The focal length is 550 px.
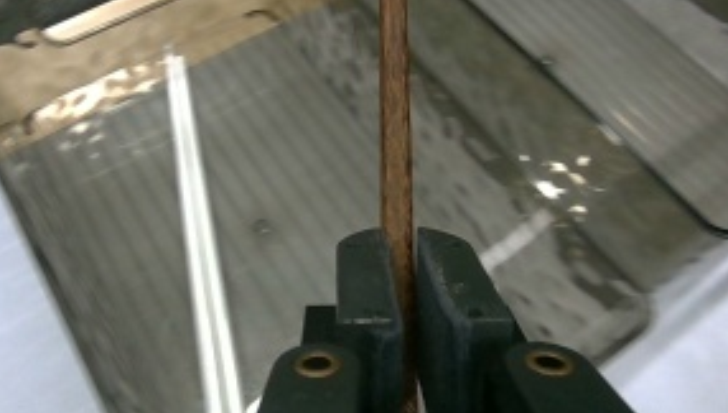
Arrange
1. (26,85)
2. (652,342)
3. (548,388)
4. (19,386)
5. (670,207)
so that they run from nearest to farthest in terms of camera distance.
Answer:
(548,388) < (670,207) < (19,386) < (652,342) < (26,85)

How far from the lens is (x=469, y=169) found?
267mm

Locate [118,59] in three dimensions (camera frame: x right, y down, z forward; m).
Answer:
(-0.133, -0.079, 0.301)

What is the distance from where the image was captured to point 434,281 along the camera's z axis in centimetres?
8.4

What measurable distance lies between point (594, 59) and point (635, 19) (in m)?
0.05

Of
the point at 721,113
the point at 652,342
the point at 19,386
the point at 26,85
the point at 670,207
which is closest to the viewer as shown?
the point at 670,207

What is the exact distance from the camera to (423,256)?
0.300 feet

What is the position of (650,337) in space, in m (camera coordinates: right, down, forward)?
(0.128, 0.059, 0.245)

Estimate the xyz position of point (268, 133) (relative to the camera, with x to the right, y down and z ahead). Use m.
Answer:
(-0.050, -0.037, 0.288)

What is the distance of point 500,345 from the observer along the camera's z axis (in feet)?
0.24

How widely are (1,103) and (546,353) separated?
293 millimetres

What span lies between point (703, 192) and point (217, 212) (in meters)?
0.24

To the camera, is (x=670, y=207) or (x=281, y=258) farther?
(x=281, y=258)

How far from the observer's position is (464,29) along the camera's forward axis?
0.800 ft

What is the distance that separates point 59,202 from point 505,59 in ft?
0.71

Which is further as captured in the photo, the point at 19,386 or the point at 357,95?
the point at 357,95

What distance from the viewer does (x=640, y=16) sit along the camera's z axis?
0.34 metres

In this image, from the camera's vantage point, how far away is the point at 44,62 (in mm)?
277

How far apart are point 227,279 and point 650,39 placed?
27.9cm

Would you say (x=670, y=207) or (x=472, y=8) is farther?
(x=472, y=8)

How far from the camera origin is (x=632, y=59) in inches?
12.79

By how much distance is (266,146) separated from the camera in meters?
0.28

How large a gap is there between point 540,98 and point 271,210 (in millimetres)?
131
